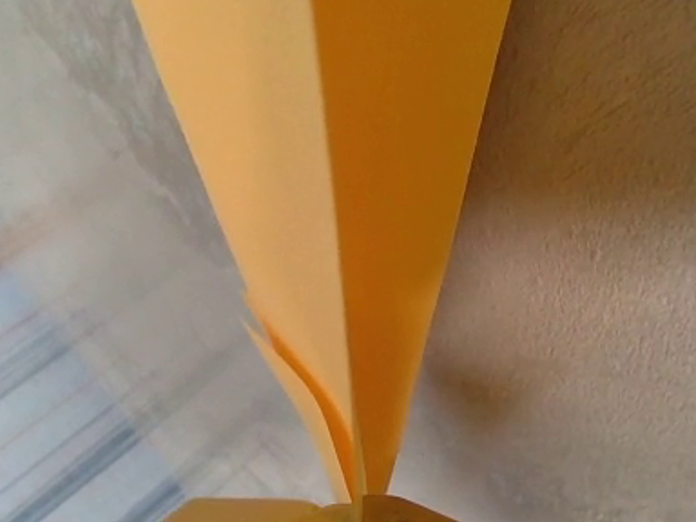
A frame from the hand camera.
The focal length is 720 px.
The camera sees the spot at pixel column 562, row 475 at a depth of 14.8 centimetres.
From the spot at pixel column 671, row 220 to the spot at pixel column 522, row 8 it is 3.3 centimetres.
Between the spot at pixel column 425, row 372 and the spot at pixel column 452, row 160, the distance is 8.4 centimetres.
